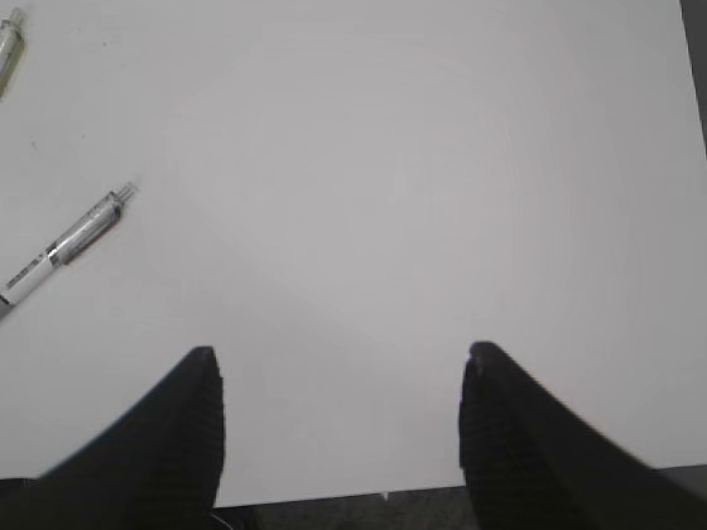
Query: Which object has the greater depth, point (46, 52) or point (361, 507)? Tell me briefly.
Result: Farther: point (361, 507)
Query: Depth reading at point (39, 280)? A rough figure will do. Tell me briefly.
Result: It's roughly 36 cm from the lens.
Query: How far does the camera sit from point (547, 164)? A rough figure will do. Tell me briefly.
Result: It's 42 cm away.
Query: How far away from the viewer does point (75, 318) sit? A rough figure will do. Tell me briefly.
Result: 37 cm from the camera.
